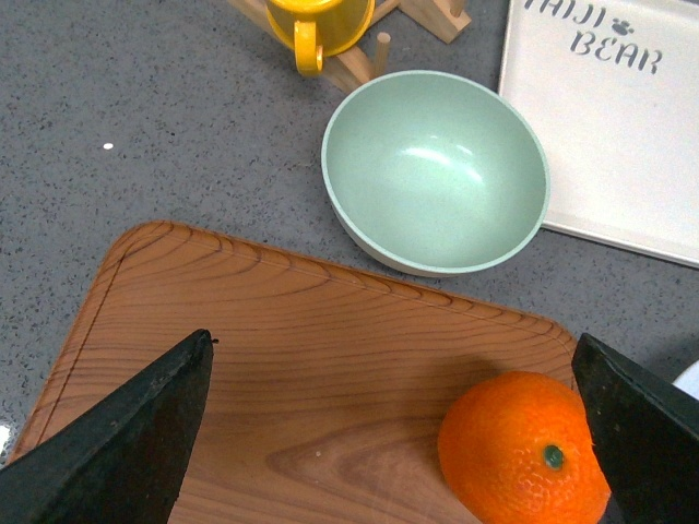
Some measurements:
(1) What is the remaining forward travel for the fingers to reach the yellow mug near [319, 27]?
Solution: Around 21.9 centimeters forward.
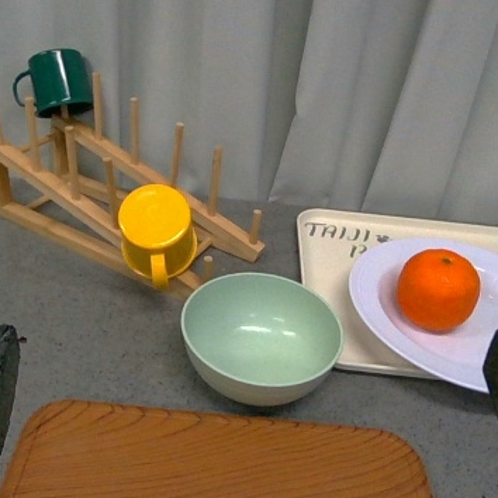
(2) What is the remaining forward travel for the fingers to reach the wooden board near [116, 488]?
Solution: Around 17.3 centimeters forward.
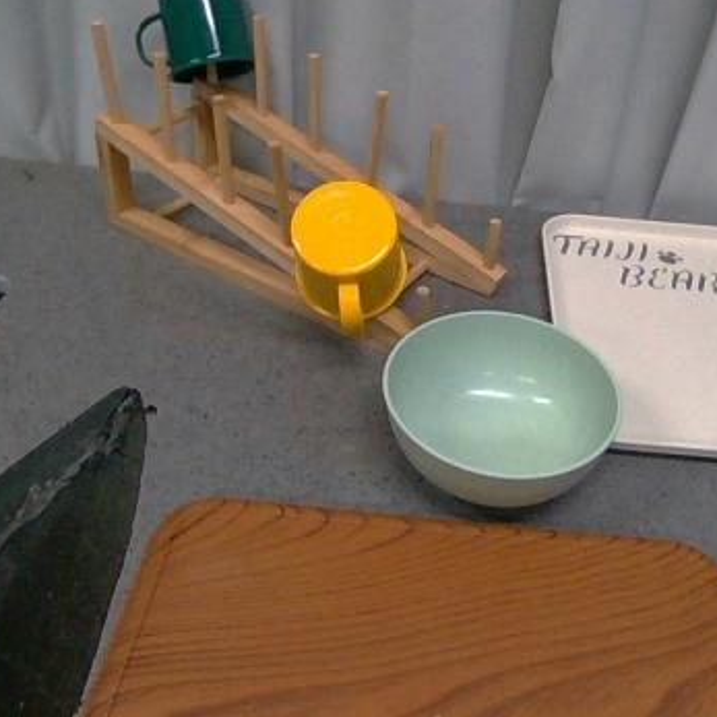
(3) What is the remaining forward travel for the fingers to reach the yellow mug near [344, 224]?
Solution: Around 38.0 centimeters forward.
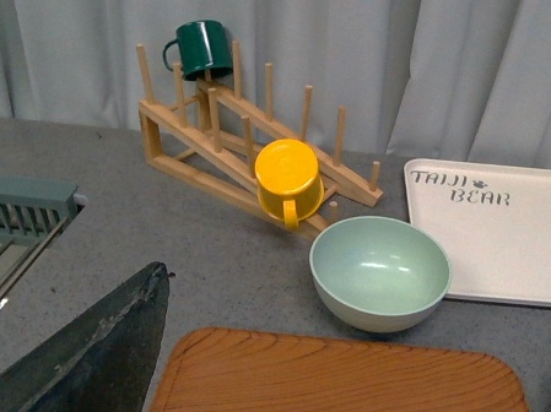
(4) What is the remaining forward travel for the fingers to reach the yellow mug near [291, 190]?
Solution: Around 35.8 centimeters forward.
